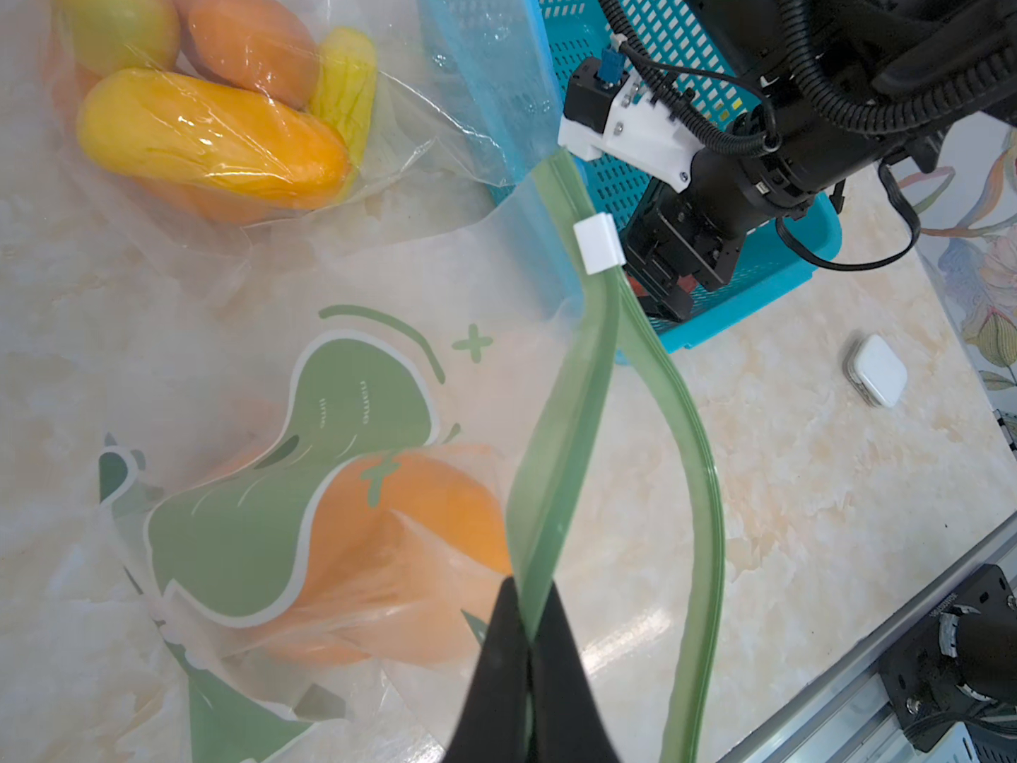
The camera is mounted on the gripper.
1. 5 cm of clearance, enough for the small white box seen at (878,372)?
no
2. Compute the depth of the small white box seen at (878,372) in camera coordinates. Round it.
50 cm
